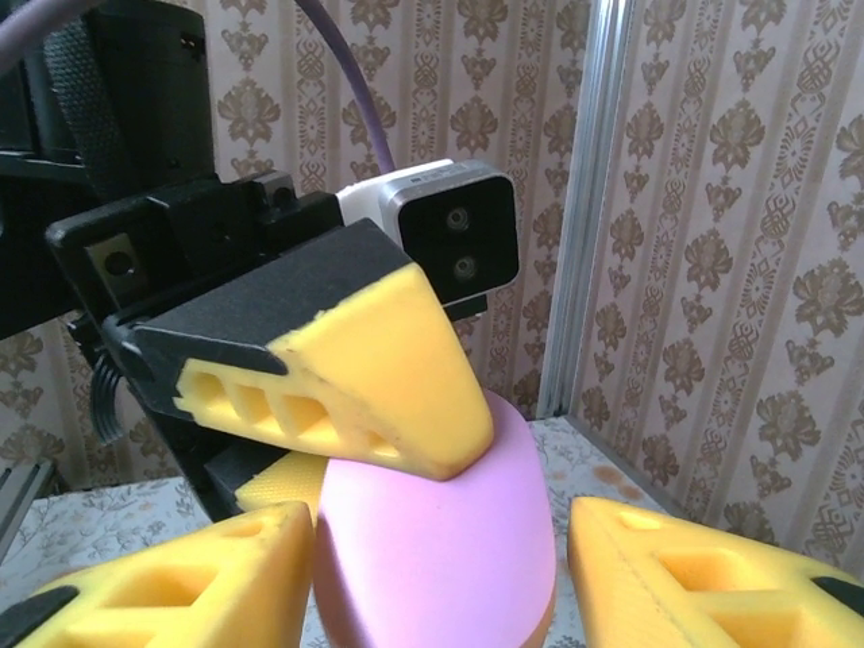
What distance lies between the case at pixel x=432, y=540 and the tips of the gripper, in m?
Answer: 0.010m
